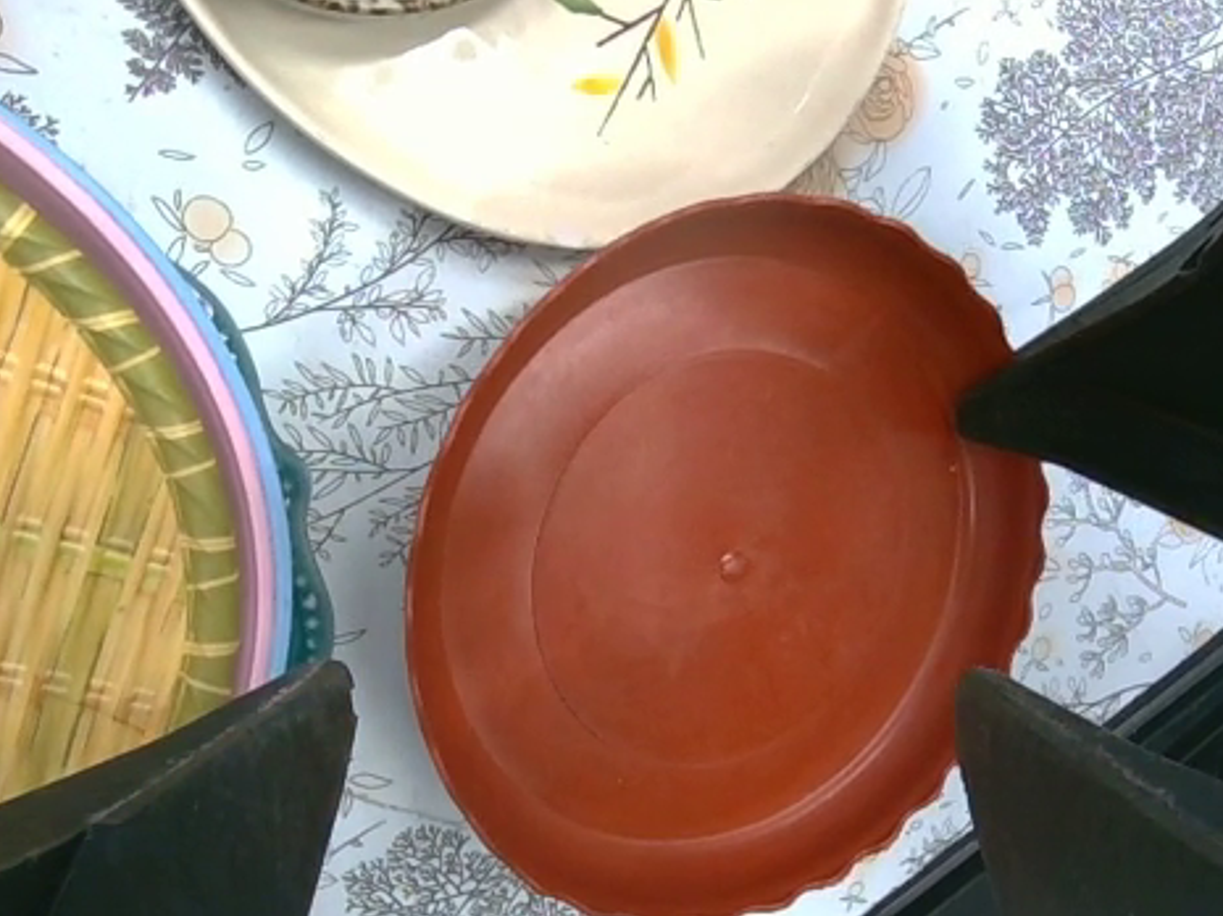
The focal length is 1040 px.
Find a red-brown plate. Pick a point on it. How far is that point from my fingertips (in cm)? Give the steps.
Where the fingertips would meet: pixel (651, 692), depth ≈ 14.9 cm
Red-brown plate: pixel (719, 556), depth ≈ 24.7 cm
Forward = object depth − fingertip depth = 24.7 − 14.9 = 9.8 cm
Right of the fingertips ≈ 1.5 cm
Down from the fingertips ≈ -2.1 cm
Straight-line distance = √(forward² + right² + down²) = √(9.8² + 1.5² + (-2.1)²) = 10.1 cm
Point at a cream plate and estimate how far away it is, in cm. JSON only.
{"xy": [637, 82], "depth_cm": 25.9}
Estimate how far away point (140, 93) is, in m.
0.22
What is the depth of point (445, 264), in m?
0.25
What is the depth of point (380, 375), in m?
0.25
